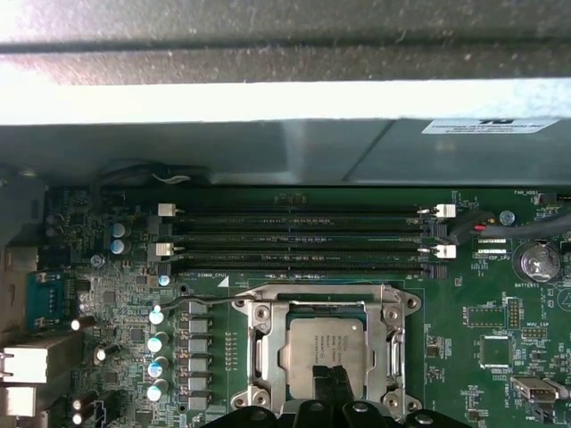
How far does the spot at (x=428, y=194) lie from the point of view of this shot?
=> It's 19.3 centimetres away.
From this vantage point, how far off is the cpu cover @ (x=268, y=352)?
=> Maybe 18.5 centimetres.
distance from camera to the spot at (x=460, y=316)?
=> It's 19.0 centimetres away.
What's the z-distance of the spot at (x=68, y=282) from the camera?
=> Close to 19.9 centimetres.
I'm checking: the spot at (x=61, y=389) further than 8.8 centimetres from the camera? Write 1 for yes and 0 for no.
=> 1
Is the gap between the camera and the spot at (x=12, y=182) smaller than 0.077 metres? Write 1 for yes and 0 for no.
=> 0
